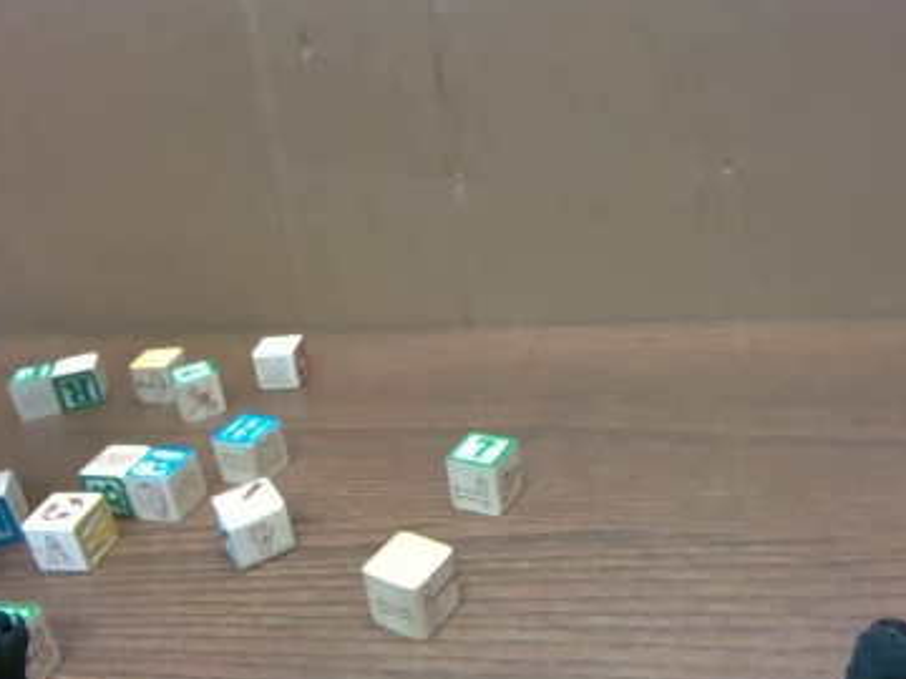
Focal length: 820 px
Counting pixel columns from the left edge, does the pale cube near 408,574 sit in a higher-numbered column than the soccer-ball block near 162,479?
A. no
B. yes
B. yes
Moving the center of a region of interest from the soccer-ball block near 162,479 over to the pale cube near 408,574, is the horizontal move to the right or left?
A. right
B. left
A. right
